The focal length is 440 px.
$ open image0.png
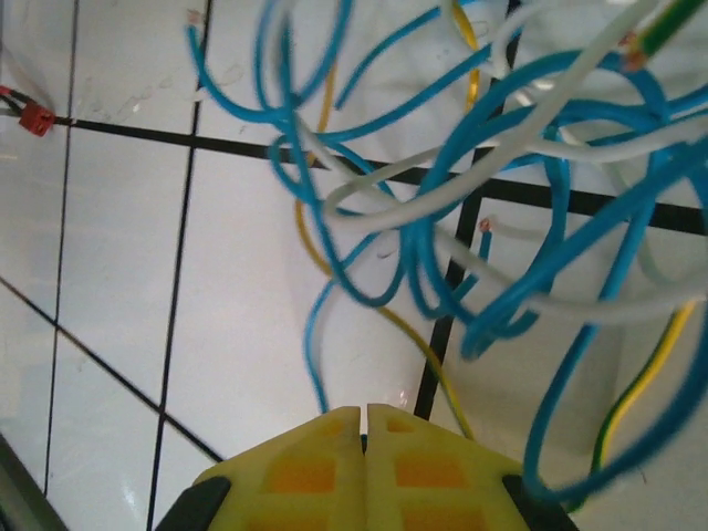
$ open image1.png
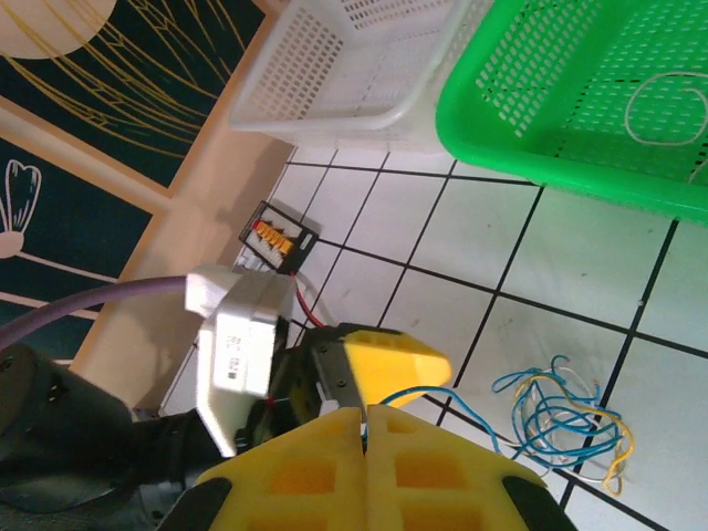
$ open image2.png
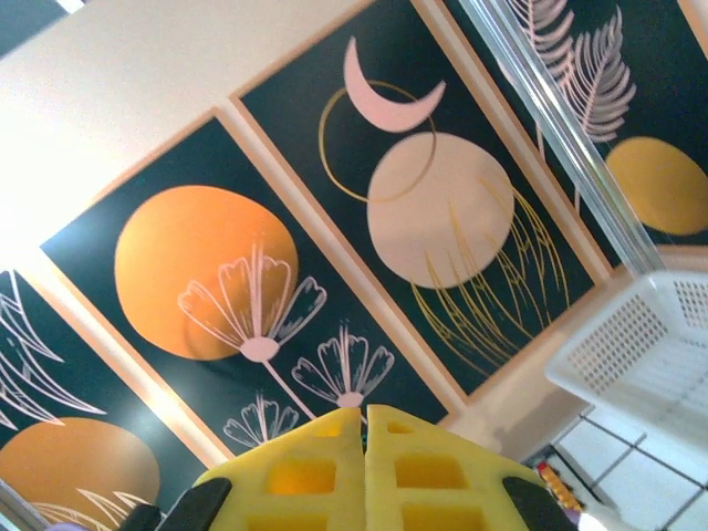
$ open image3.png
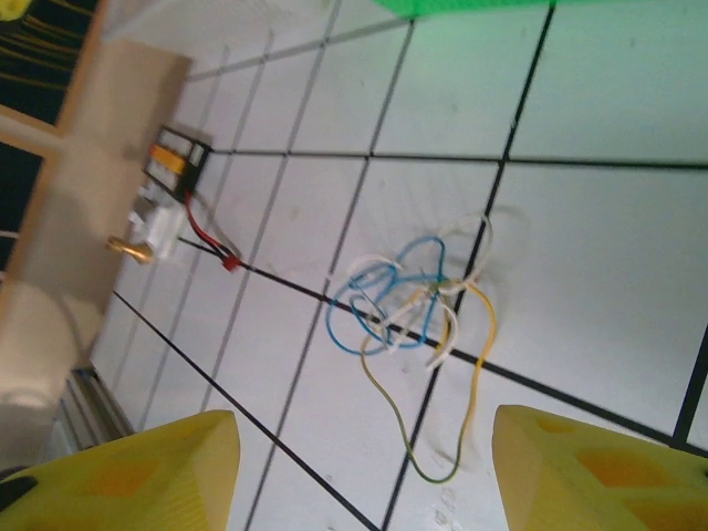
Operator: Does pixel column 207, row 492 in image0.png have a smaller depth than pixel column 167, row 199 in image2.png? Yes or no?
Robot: yes
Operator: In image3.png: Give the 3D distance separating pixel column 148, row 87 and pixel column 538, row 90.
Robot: 59.1 centimeters
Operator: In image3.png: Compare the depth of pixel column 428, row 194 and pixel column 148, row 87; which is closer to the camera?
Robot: pixel column 428, row 194
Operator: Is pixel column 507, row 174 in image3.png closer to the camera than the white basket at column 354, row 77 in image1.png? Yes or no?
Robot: yes
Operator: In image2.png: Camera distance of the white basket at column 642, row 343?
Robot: 70.8 centimeters
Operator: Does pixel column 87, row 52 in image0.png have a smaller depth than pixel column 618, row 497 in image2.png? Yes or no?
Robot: yes
